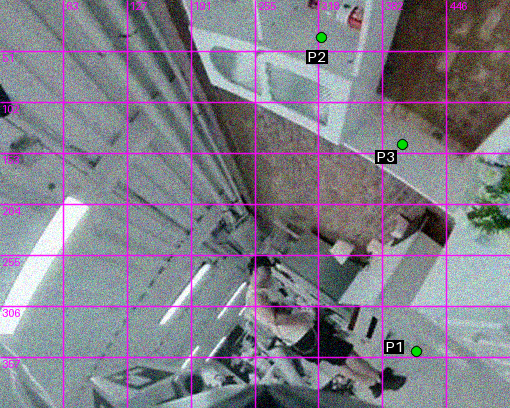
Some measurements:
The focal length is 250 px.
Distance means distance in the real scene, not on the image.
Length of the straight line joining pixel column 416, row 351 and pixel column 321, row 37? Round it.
around 226 cm
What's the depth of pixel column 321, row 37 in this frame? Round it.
around 76 cm
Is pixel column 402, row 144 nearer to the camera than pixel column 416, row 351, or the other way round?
pixel column 402, row 144
